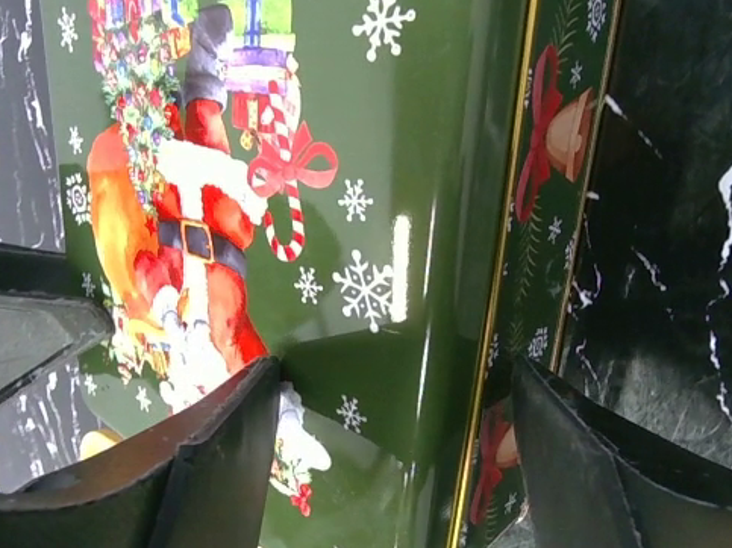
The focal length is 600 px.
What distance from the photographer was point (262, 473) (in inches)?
5.11

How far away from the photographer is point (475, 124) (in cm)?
10.3

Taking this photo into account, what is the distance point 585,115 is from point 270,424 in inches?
3.92

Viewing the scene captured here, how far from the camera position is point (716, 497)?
62 mm

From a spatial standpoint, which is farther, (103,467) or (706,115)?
(706,115)

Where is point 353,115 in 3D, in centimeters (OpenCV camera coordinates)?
(-0.2, -3.1, 11.7)

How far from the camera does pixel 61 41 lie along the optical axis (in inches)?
7.40

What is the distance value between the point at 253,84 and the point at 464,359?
76mm

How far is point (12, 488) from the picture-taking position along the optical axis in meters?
0.548

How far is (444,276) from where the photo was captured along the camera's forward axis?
11.1 cm

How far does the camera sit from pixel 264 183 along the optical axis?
0.138 m

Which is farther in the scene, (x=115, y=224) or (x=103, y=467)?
(x=115, y=224)

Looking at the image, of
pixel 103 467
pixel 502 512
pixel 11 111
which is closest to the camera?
pixel 103 467

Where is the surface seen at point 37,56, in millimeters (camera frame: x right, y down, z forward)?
(-183, -121, 344)

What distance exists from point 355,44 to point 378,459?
0.085 m

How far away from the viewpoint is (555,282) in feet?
0.458

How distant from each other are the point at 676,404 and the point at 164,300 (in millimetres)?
146

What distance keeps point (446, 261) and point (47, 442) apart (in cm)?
45.7

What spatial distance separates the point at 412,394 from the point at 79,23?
14.7 cm

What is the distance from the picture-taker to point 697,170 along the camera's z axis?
0.134 metres

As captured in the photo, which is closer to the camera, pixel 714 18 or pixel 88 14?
pixel 714 18

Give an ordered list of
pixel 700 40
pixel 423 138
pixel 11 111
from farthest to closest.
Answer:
pixel 11 111
pixel 700 40
pixel 423 138

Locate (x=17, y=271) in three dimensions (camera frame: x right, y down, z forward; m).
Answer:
(-0.139, -0.001, 0.244)
